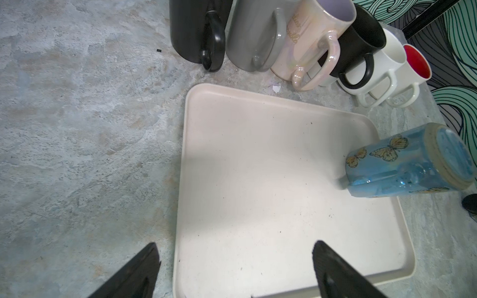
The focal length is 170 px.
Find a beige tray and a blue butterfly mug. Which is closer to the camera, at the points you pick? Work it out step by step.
Beige tray: pixel (264, 200), depth ≈ 23.5 cm
Blue butterfly mug: pixel (421, 160), depth ≈ 20.7 cm
Depths: 20.7 < 23.5
Closer: blue butterfly mug
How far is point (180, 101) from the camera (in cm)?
24.2
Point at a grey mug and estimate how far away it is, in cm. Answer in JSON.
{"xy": [257, 33], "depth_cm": 23.4}
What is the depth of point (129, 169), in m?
0.196
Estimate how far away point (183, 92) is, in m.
0.248
